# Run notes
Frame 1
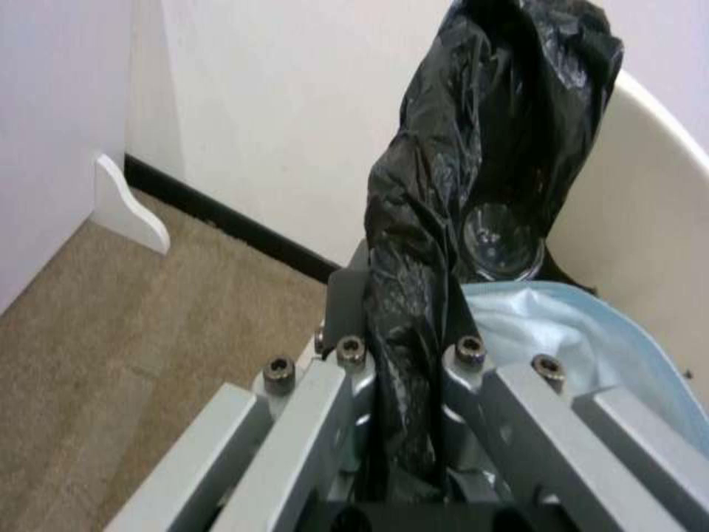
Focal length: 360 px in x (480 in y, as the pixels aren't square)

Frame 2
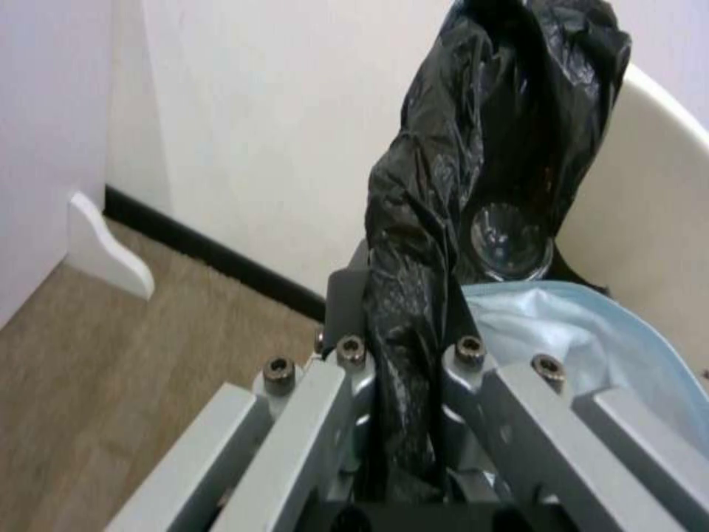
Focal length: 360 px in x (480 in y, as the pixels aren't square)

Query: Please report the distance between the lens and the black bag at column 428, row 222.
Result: 0.101 metres
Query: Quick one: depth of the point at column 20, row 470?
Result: 0.430 metres
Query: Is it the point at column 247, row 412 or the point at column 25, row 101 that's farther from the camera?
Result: the point at column 25, row 101
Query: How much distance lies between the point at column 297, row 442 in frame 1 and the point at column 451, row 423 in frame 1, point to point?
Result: 0.042 metres
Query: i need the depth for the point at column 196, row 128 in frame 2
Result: 0.611 metres
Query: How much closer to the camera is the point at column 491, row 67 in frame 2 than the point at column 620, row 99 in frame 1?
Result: 0.052 metres
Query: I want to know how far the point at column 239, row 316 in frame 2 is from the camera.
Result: 0.704 metres
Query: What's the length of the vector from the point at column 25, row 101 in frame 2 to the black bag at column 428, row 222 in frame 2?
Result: 0.513 metres
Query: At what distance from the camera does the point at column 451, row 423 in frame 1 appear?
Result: 0.090 metres
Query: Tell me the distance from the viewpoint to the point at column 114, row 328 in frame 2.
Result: 0.577 metres
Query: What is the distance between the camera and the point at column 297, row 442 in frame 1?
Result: 0.067 metres
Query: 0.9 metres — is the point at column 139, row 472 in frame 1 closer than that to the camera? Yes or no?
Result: yes
